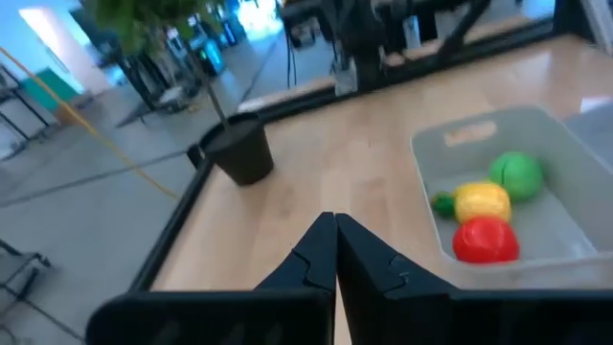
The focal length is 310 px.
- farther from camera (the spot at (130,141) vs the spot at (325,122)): the spot at (130,141)
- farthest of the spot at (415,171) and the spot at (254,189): the spot at (254,189)
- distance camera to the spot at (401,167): 45.4 centimetres
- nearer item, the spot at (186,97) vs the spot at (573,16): the spot at (573,16)
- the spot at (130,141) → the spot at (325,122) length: 411.3 centimetres
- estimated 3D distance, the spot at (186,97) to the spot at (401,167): 465.9 centimetres
